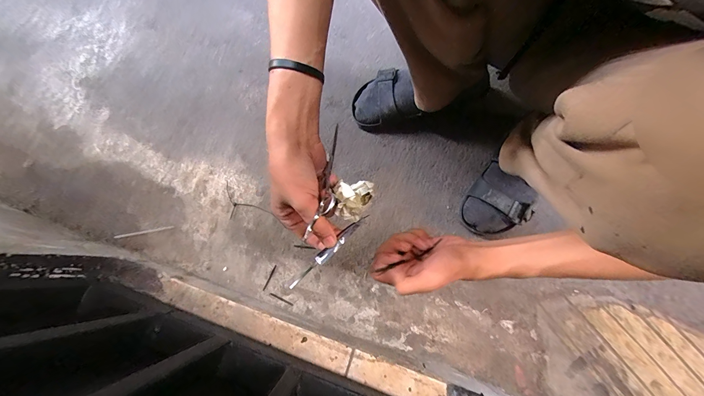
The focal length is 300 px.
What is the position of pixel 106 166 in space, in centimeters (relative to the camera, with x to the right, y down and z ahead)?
(-49.3, -6.3, 60.3)

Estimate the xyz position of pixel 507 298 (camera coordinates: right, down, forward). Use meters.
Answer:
(0.278, 0.180, 0.536)

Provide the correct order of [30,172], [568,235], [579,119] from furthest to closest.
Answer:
[30,172], [568,235], [579,119]

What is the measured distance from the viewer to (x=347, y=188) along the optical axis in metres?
0.344

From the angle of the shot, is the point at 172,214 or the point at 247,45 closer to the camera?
the point at 172,214

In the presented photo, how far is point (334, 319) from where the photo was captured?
51.0cm

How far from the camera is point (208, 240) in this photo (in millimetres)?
558

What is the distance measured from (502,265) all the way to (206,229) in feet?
1.631

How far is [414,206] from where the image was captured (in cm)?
56.8

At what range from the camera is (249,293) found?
519 mm

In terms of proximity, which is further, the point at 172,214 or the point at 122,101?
the point at 122,101

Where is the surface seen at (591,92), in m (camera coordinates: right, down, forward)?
(0.157, -0.069, 0.196)

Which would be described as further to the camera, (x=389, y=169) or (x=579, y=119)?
(x=389, y=169)

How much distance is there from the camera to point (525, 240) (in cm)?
36.4

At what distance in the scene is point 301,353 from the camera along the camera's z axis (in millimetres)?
428

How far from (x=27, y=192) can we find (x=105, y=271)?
34.4 cm

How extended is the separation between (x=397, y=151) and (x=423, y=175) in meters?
0.071

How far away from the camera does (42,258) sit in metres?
0.343

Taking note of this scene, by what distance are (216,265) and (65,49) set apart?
62.7 cm

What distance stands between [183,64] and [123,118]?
0.556 ft

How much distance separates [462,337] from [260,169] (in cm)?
47.6

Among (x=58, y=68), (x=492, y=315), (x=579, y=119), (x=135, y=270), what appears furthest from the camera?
(x=58, y=68)

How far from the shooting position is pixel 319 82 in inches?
13.50
